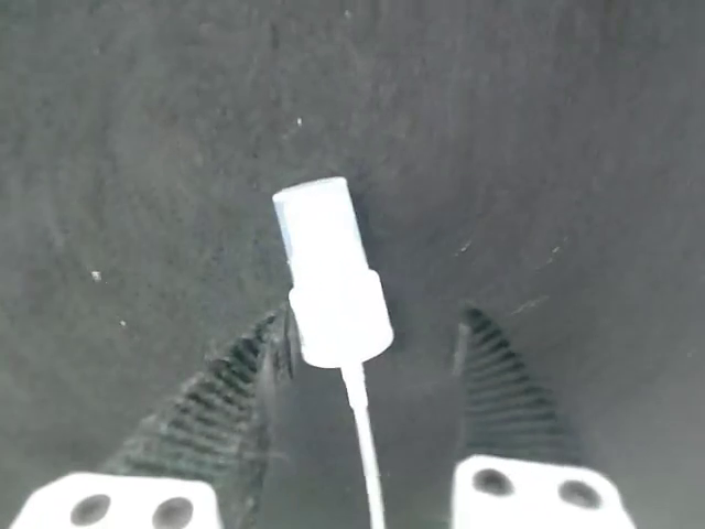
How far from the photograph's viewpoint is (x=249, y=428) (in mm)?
93

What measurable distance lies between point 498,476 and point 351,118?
0.08m

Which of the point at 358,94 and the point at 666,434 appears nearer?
the point at 358,94

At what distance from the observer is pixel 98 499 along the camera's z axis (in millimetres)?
74

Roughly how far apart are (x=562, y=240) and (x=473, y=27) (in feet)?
0.20

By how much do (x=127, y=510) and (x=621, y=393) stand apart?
0.15 metres

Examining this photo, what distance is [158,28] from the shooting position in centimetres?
10.8

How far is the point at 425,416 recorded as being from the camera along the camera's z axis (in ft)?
0.49

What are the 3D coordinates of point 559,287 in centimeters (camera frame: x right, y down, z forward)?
(6.1, 0.8, 14.4)

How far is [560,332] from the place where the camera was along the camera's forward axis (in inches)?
5.84

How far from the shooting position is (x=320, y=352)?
0.12 meters

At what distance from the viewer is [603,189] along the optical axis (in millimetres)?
137

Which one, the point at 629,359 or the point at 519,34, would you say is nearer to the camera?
the point at 519,34

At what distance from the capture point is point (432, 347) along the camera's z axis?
0.14 metres

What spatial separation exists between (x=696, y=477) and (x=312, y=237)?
0.17 meters

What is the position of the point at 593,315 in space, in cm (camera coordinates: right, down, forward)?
(7.4, 1.7, 14.9)

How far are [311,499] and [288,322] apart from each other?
0.211ft

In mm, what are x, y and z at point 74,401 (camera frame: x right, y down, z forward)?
(-70, 36, 129)

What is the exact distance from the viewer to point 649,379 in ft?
0.53

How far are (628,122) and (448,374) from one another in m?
0.08

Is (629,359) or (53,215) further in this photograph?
(629,359)
